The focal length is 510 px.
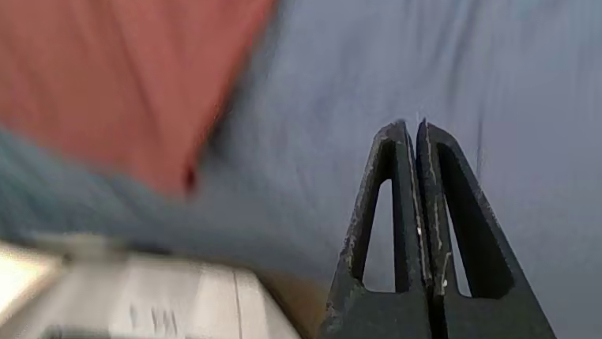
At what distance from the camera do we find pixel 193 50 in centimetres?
37.8

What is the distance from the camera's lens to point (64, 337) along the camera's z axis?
0.701 m

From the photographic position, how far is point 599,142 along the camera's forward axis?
266mm

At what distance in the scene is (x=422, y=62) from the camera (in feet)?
1.068

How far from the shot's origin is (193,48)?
1.240ft

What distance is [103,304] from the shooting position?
700mm

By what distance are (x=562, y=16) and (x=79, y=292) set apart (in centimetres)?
66.9

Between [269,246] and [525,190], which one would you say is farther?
[269,246]

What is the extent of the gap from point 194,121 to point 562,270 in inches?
10.05

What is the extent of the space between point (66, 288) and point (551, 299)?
0.637 m

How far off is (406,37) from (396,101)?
0.047 metres

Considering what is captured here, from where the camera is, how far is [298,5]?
0.363 m

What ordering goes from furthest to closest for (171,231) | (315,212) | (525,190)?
(171,231), (315,212), (525,190)

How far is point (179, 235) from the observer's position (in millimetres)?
505

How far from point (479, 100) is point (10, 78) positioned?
1.198ft

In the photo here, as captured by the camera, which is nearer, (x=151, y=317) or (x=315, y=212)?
(x=315, y=212)

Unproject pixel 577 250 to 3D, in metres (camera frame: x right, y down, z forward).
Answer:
(0.154, 0.046, 0.266)

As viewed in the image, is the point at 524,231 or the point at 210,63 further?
the point at 210,63

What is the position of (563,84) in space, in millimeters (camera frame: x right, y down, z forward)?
(155, -50, 281)

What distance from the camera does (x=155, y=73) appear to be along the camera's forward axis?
1.272ft

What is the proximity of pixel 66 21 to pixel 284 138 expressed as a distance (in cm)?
20.9

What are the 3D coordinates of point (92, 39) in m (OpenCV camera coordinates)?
(-0.160, -0.101, 0.411)

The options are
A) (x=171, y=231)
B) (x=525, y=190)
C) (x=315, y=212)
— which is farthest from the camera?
(x=171, y=231)
